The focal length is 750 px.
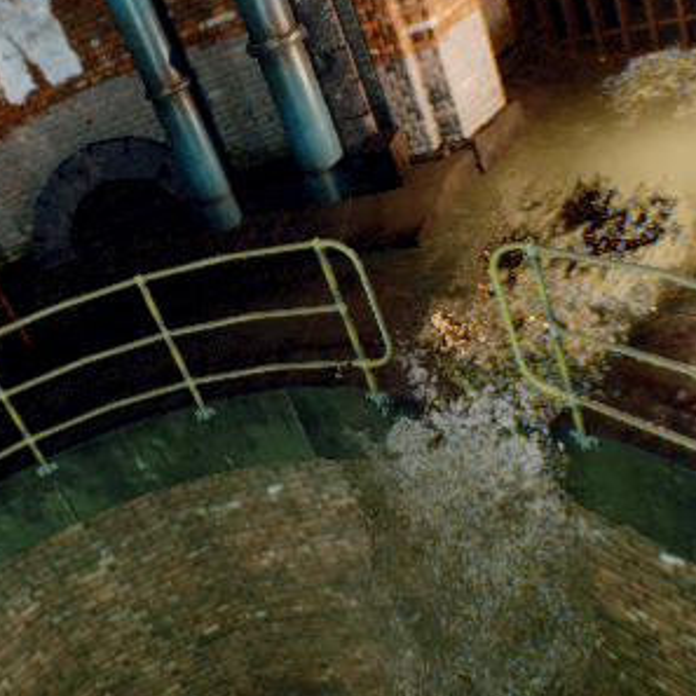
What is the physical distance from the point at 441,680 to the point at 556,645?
1.59 m

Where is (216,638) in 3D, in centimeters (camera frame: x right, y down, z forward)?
(-137, 284, 780)

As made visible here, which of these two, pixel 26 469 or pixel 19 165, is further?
pixel 19 165

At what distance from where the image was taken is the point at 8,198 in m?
8.19

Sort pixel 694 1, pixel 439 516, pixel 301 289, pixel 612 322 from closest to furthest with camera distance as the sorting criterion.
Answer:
pixel 612 322 → pixel 439 516 → pixel 301 289 → pixel 694 1

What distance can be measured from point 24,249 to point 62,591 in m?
3.97

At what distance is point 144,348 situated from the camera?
23.4ft

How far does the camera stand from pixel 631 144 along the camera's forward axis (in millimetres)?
7893

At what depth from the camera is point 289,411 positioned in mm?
5943

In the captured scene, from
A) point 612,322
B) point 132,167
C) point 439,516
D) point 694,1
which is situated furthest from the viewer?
point 694,1

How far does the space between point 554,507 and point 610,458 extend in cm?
134

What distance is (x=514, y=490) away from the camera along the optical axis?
599 cm

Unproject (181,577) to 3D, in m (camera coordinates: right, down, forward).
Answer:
(-1.64, 2.15, 7.34)

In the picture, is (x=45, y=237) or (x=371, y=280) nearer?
(x=371, y=280)

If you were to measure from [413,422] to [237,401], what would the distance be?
54.0 inches

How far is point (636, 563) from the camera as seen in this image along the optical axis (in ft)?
18.3

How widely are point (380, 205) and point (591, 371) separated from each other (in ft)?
9.68

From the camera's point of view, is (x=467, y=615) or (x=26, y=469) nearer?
(x=26, y=469)

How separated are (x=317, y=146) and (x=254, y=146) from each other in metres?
1.04

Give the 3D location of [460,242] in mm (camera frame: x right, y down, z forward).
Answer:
(963, -992, 6998)

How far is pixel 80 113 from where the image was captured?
7.96 m

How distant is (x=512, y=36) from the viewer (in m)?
9.72

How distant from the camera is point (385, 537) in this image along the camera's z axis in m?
7.02
